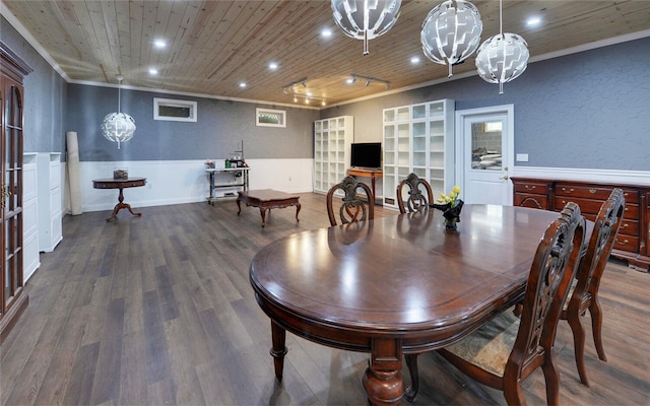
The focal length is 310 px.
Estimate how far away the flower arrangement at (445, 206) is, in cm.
203.1
